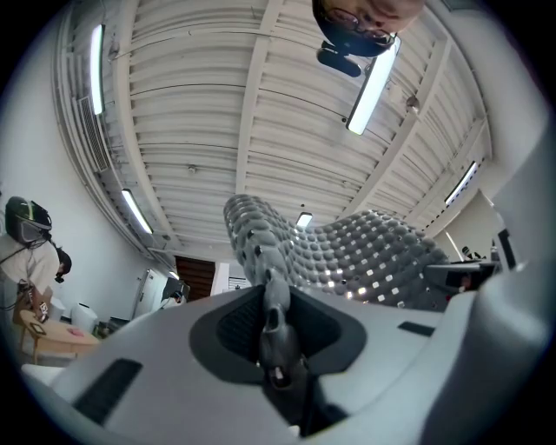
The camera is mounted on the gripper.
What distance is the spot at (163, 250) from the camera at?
Approximately 2.86m
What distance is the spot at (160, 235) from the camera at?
Approximately 2.62m
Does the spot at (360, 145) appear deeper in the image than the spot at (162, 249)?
No
